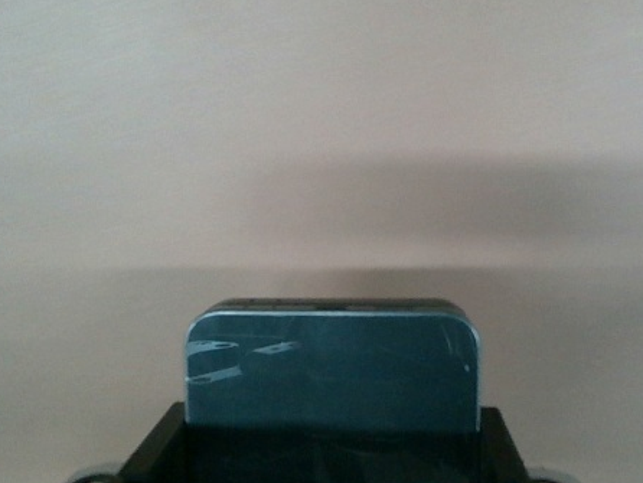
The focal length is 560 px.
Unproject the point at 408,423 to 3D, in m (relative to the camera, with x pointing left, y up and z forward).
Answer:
(-0.022, -0.045, 0.138)

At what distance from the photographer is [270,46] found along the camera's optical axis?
21.0 cm

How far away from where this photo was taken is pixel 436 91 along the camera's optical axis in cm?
20.9

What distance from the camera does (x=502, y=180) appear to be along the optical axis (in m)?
0.215

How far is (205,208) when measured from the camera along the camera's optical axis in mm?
225

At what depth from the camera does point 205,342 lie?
0.142 meters

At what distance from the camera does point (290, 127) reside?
21.6 cm

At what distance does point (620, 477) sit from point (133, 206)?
240mm

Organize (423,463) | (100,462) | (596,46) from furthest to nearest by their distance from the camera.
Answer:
(100,462), (596,46), (423,463)

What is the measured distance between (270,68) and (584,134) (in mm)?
125

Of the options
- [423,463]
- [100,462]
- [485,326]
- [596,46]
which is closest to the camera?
[423,463]

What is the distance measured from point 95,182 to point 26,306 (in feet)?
0.196

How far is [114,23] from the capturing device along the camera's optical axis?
212mm

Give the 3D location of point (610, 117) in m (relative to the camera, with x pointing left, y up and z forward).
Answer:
(-0.113, 0.049, 0.207)

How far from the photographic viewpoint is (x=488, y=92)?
0.208 m

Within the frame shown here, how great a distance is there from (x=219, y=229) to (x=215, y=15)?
0.267 ft

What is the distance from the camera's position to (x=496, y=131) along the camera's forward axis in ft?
0.692

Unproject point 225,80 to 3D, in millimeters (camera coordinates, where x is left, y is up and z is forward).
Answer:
(36, 61, 213)

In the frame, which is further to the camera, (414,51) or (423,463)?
(414,51)

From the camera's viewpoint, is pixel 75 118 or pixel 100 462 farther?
pixel 100 462

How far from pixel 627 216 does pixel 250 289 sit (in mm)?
156

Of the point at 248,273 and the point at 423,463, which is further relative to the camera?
the point at 248,273
